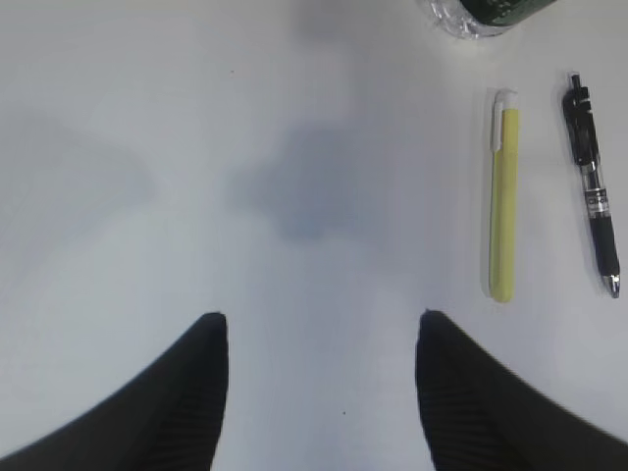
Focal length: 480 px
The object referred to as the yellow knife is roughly 13.2 cm long.
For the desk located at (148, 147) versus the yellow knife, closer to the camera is the desk.
